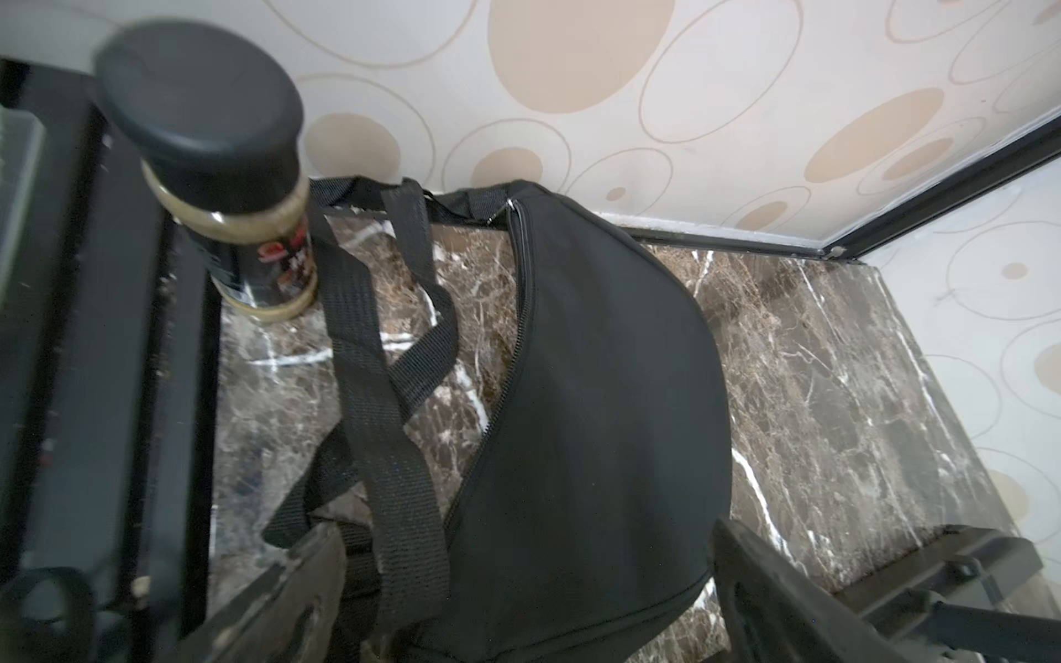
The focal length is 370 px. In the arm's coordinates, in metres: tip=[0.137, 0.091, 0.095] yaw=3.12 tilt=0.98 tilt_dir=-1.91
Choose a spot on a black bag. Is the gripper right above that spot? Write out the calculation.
Black bag: pixel (565, 562)
Spot straight below the gripper: (447, 531)
Offset right in the image ≈ 0.052 m
Offset up in the image ≈ -0.012 m
Image right, in the arm's axes = (cos(yaw), sin(yaw)) = (cos(3.12), sin(3.12)) = (-1.000, 0.022)
Image up, in the arm's axes = (-sin(yaw), cos(yaw)) = (-0.022, -1.000)
Move = offset right × image right + offset up × image up = 0.052 × (-1.000, 0.022) + (-0.012) × (-0.022, -1.000) = (-0.052, 0.013) m
New position = tip + move = (0.137, 0.091) + (-0.052, 0.013) = (0.085, 0.104) m
Distance to move = √((-0.052)² + 0.013²) = 0.054 m
Lined up (within 0.02 m)? 0.054 ≥ 0.02, so no
